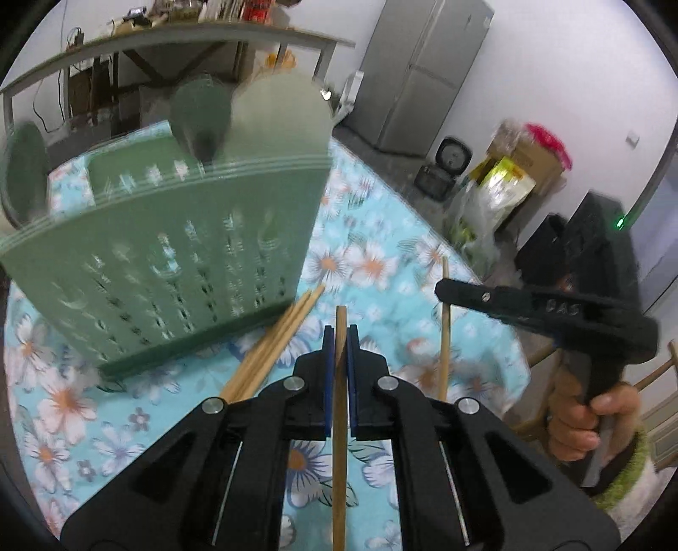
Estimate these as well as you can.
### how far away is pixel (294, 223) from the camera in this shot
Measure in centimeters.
14.5 centimeters

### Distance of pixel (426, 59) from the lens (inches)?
51.1 inches

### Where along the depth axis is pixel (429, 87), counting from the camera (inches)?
59.9 inches

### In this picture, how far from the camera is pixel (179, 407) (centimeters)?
13.6 centimeters

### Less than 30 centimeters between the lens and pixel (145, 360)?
yes

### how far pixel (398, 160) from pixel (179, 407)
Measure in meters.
2.087 meters

